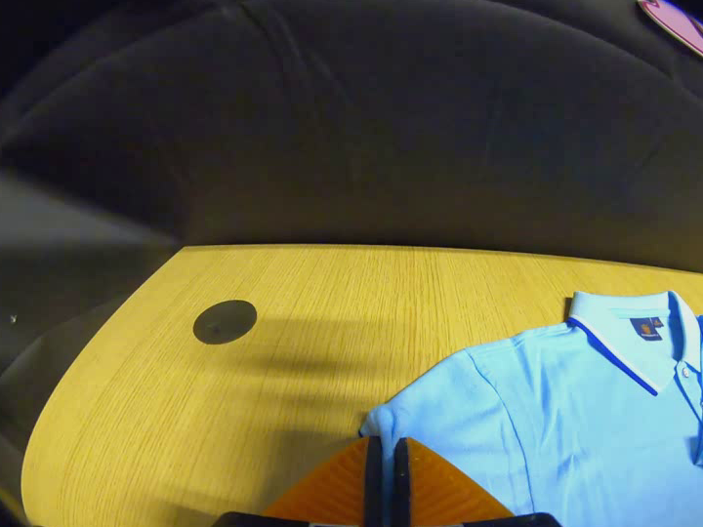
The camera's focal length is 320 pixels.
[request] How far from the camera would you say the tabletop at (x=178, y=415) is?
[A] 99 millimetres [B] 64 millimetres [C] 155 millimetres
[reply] C
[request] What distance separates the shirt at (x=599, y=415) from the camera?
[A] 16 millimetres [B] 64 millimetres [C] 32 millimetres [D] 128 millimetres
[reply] D
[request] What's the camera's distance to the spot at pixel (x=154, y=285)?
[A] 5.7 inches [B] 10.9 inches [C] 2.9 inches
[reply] B
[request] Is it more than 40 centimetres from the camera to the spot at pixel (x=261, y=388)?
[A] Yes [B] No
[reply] B
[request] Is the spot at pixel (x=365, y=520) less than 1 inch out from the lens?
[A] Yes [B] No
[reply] B
